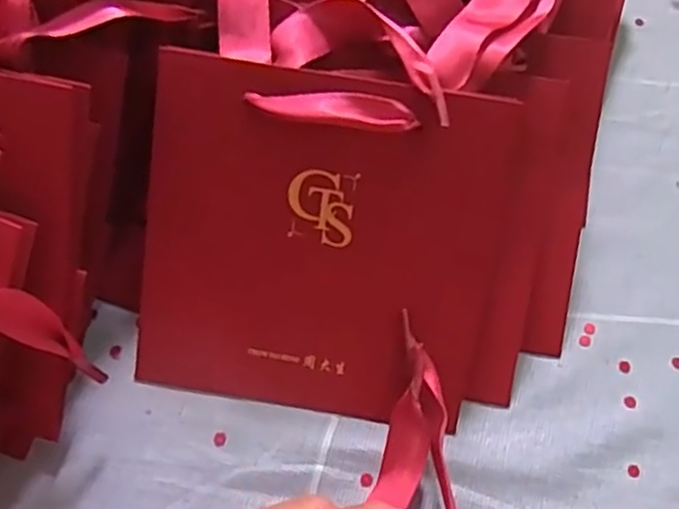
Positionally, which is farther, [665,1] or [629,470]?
[665,1]

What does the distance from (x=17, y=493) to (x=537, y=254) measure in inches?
9.05

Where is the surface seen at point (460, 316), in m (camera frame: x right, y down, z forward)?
(0.049, 0.025, 0.277)

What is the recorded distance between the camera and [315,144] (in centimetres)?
26.3

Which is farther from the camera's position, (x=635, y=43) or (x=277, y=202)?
(x=635, y=43)

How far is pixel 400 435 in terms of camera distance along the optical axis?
0.904 feet

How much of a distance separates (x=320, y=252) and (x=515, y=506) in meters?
0.129

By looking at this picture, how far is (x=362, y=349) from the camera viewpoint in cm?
28.3

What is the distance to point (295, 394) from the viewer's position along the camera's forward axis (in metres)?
0.293

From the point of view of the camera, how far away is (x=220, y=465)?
282 millimetres

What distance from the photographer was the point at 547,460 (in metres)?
0.283

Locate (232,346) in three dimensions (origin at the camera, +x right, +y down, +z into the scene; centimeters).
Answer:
(-4.5, 3.8, 29.0)

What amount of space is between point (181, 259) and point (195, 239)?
0.035ft

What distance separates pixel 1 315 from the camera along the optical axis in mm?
234

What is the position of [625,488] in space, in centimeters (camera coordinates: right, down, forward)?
(11.8, 9.7, 28.0)

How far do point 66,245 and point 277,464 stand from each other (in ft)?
0.388

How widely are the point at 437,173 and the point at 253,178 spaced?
7.2 centimetres

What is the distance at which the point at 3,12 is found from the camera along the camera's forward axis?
255 mm

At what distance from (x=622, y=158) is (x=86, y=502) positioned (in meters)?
0.302

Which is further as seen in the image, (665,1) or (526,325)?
(665,1)

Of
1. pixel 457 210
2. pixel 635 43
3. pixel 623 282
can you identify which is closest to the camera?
pixel 457 210

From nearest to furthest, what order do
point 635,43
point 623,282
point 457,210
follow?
point 457,210
point 623,282
point 635,43

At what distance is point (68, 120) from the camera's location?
0.232 meters
